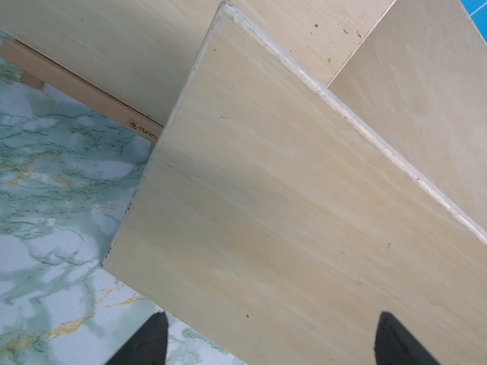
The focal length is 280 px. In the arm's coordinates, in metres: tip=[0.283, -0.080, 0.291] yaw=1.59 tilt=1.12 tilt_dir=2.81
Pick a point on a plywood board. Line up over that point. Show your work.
Plywood board: at (286, 216)
Spot straight below the gripper: (112, 342)
Error right in the picture ≈ 0.054 m
Error up in the picture ≈ 0.068 m
Picture right, in the arm's axes = (cos(yaw), sin(yaw)) = (cos(1.59), sin(1.59)) = (-0.019, 1.000)
Picture up, in the arm's axes = (-sin(yaw), cos(yaw)) = (-1.000, -0.019)
Move = error right · picture right + error up · picture up = 0.054 · (-0.019, 1.000) + 0.068 · (-1.000, -0.019) = (-0.069, 0.053) m
Target = tip + move = (0.283, -0.080) + (-0.069, 0.053) = (0.214, -0.027) m
Distance to move = √((-0.069)² + 0.053²) = 0.087 m
Lined up before moving (within 0.02 m)? 0.087 ≥ 0.02, so no
